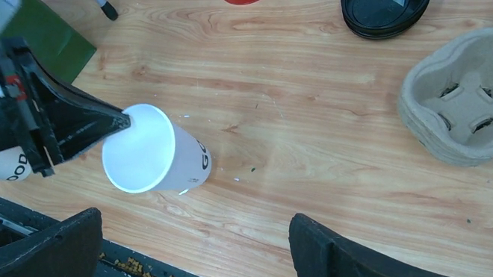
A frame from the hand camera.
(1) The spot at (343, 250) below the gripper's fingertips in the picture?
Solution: Yes.
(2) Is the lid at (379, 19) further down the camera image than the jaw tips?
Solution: No.
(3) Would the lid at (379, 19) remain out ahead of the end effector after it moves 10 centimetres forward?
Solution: Yes
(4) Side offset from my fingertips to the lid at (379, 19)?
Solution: 20.5 centimetres right to line up with the lid at (379, 19).
